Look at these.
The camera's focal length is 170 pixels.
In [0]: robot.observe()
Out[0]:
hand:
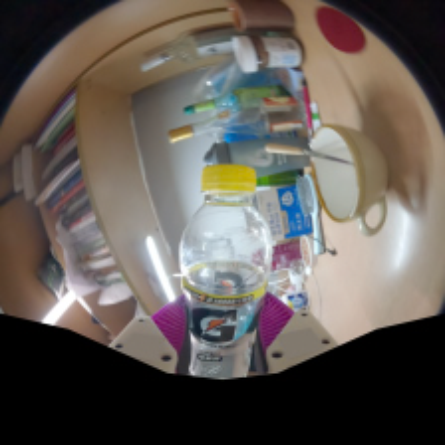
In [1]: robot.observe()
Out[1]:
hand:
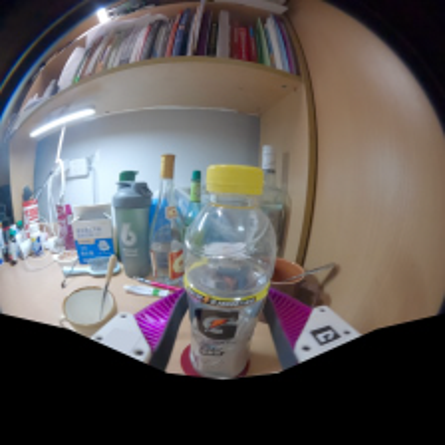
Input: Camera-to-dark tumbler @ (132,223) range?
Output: 13.1 inches
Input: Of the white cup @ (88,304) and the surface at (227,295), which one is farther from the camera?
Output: the white cup @ (88,304)
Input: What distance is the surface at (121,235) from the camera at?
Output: 13.2 inches
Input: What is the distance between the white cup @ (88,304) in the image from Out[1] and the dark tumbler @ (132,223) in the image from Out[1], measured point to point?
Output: 7.8 inches
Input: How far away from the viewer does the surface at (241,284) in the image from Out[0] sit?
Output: 3.7 inches
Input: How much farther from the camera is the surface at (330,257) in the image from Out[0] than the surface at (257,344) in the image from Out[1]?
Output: 3.3 inches
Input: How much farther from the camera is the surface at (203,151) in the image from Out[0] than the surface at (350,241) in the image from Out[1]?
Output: 15.6 inches
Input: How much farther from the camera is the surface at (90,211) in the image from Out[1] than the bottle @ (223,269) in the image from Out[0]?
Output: 10.9 inches
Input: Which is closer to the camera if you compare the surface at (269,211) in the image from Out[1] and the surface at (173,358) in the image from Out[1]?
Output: the surface at (173,358) in the image from Out[1]
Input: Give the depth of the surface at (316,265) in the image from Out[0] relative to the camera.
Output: 15.2 inches
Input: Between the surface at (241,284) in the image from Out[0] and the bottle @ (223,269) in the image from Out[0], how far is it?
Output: 0.6 inches
